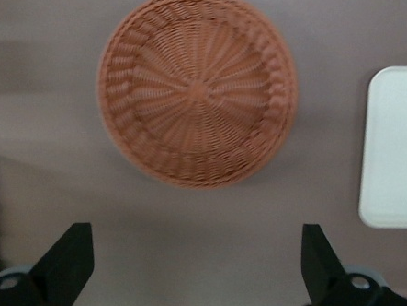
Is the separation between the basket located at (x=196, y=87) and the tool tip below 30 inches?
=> Yep.
